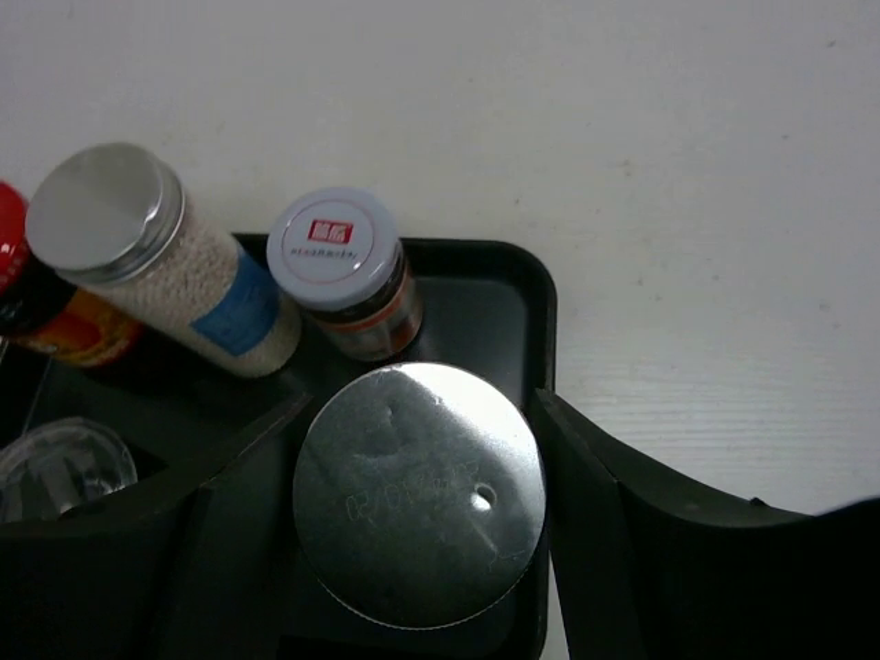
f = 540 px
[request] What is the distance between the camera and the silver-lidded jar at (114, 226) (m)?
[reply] ~0.200m
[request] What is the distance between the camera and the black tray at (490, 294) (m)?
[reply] ~0.336m
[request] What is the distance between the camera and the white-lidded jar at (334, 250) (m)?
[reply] ~0.249m
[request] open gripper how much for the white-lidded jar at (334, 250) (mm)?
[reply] ~55mm
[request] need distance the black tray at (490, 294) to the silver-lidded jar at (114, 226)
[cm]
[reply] ~20.5cm
